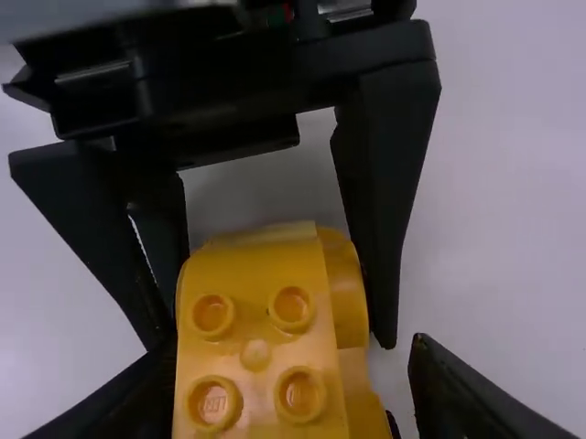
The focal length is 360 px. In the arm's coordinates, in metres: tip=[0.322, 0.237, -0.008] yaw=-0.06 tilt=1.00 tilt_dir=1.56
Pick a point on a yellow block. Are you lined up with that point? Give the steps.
Yellow block: pixel (273, 317)
Spot straight below the gripper: (296, 355)
Offset right in the picture ≈ -0.002 m
Offset up in the picture ≈ 0.001 m
Picture right, in the arm's axes = (cos(yaw), sin(yaw)) = (cos(-0.06), sin(-0.06)) = (0.998, -0.060)
Picture up, in the arm's axes = (-sin(yaw), cos(yaw)) = (0.060, 0.998)
Move = offset right × picture right + offset up × picture up = -0.002 × (0.998, -0.060) + 0.001 × (0.060, 0.998) = (-0.002, 0.001) m
Target = tip + move = (0.322, 0.237) + (-0.002, 0.001) = (0.320, 0.238) m
Length of the move = √((-0.002)² + 0.001²) = 0.002 m
Lined up (within 0.02 m)? 0.002 < 0.02, so yes
